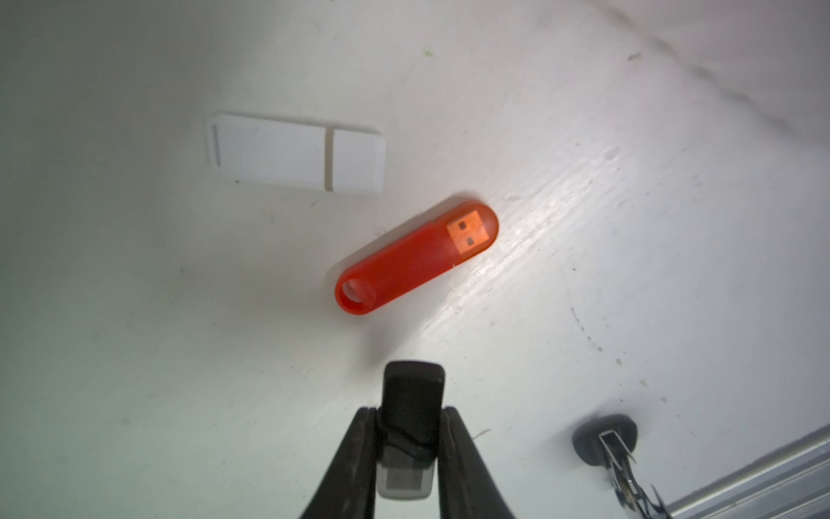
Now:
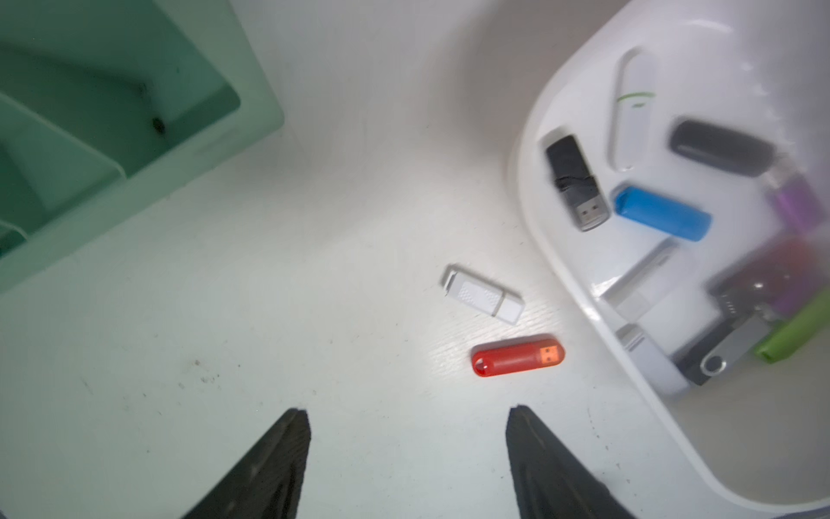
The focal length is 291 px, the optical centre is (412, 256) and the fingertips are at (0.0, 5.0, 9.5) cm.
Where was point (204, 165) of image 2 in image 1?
out of view
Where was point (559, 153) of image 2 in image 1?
out of view
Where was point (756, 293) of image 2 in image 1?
out of view
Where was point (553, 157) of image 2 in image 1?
out of view
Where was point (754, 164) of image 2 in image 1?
out of view
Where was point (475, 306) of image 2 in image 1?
[284, 177]
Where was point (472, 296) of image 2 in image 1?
[268, 156]
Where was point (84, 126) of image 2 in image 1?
out of view
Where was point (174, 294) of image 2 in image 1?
out of view
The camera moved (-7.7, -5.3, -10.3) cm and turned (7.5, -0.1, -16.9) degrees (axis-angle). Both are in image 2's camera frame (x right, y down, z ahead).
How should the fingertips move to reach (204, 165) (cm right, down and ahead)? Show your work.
Match in image 1: out of view, so can't triangulate
Depth ≈ 18.8 cm
Right of the camera ≈ -13.5 cm
Down from the camera ≈ -5.5 cm
From the fingertips = (right, down, depth) - fingertips = (-13.5, -5.5, 18.8) - (0.0, 5.0, 9.5) = (-13.5, -10.5, 9.3) cm
Is that point where the fingertips would close? no
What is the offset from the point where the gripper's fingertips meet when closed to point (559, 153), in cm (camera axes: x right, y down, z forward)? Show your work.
Match in image 1: out of view, so can't triangulate
Depth ≈ 17.4 cm
Right of the camera ≈ 8.8 cm
Down from the camera ≈ -5.8 cm
From the fingertips = (right, down, depth) - fingertips = (8.8, -5.8, 17.4) - (0.0, 5.0, 9.5) = (8.8, -10.8, 7.9) cm
Is that point where the fingertips would close? no
